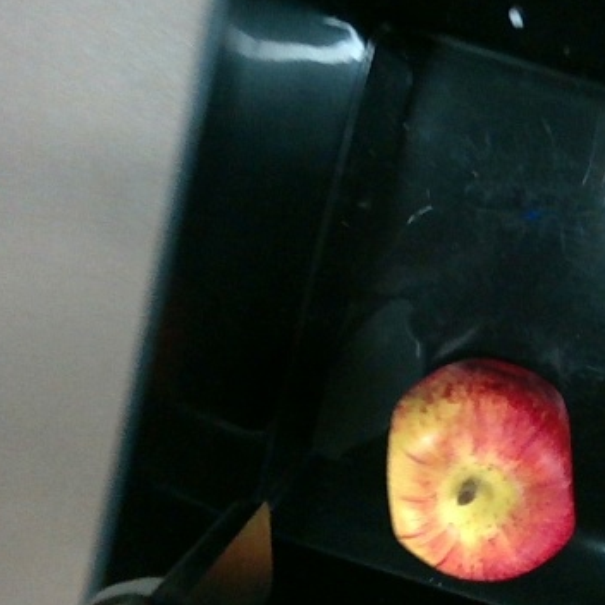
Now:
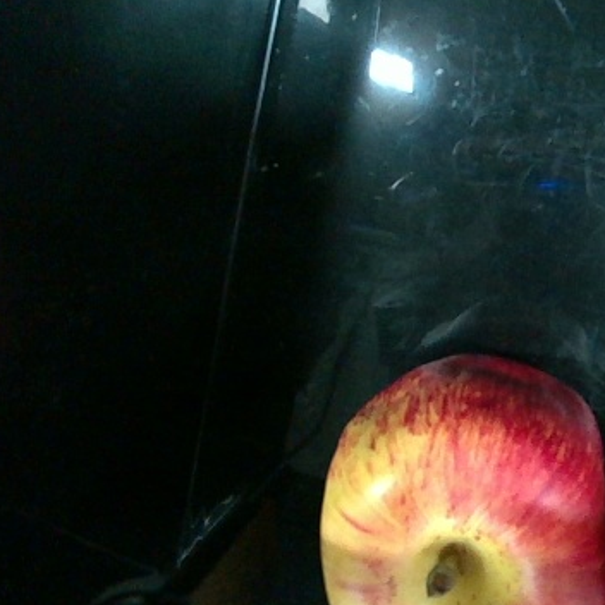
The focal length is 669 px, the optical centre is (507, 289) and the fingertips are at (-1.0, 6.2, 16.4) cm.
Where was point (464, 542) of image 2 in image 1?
[480, 472]
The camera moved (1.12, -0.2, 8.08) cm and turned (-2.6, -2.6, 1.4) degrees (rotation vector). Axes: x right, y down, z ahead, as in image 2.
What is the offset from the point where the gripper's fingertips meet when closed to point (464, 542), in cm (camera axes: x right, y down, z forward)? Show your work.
In image 1: (480, 472)
Lens distortion: small
Without the rotation = (480, 472) rotated by (2.6, 2.6, -1.4) degrees = (515, 440)
Parallax in y = 440 - 542 = -102 px
Pixels from centre = 440 - 289 = 151 px
Depth = (focal length · move down - pixels from centre · move ahead) / parallax = (669 · (-0.2) - 151 · 8.08) / (-102) = (-133.8 - 1220.08) / (-102) = -1353.88 / (-102) = 13.3 cm
Right of the camera = (x - centre x) · depth / focal length = (464 - 507) · 13.3 / 669 = -0.9 cm
Down from the camera = (y - centre y) · depth / focal length = (542 - 289) · 13.3 / 669 = 5.0 cm
From the fingertips = (right, down, depth) - fingertips = (-0.9, 5.0, 13.3) - (-1.0, 6.2, 16.4) = (0.1, -1.2, -3.1) cm
Between the fingers? maybe
